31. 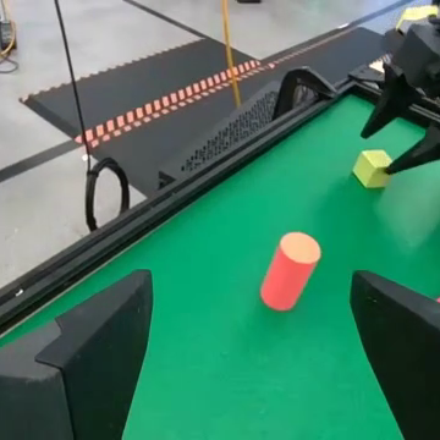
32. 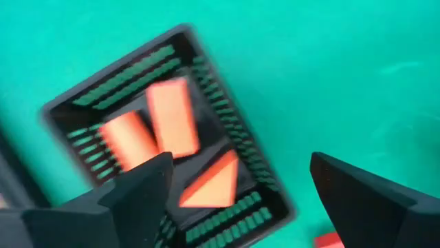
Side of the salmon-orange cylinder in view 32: left.
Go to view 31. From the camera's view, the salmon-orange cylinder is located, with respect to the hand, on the right.
